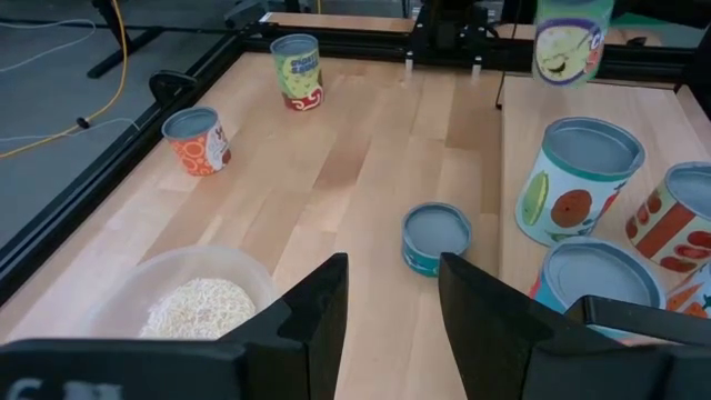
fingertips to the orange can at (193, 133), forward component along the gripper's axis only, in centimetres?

About 33.1 centimetres.

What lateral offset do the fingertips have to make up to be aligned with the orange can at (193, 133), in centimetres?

Left 20.7 centimetres.

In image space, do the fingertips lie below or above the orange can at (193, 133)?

Below.

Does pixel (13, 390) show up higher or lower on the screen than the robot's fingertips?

Lower.

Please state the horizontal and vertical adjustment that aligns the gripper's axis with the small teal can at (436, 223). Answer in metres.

Right 0.062 metres / down 0.080 metres.

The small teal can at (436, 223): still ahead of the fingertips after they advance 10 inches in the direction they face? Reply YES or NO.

NO.

